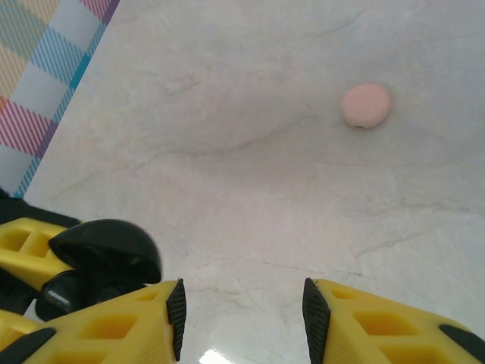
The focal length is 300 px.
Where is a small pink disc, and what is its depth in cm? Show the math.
Position in the image: (366, 105)
Edges: (342, 105), (390, 105)
Size in pixels = 390 − 342 = 48 px
Physical size ≈ 4.8 cm
Distance = focal length × physical size ÷ size in pixels = 300 × 4.8 ÷ 48 = 30.0 cm
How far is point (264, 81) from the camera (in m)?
0.41
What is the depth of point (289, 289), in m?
0.31
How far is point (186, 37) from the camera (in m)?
0.51
